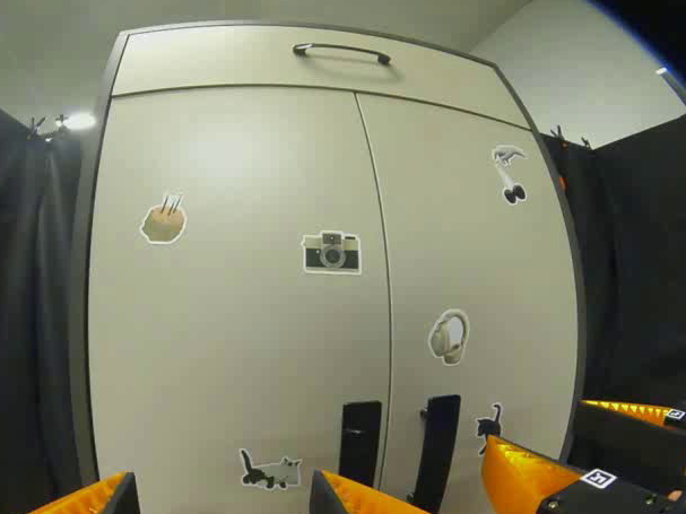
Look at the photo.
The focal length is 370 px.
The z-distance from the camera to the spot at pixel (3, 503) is 33.3 cm.
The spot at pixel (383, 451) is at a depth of 26.9 cm.
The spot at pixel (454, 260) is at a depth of 33.5 cm.
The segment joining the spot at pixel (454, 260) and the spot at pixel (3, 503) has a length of 100.2 cm.
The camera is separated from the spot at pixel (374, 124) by 35.1 cm.
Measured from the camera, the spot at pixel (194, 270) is 26.4 cm away.
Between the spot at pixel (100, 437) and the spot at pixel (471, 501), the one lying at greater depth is the spot at pixel (471, 501).
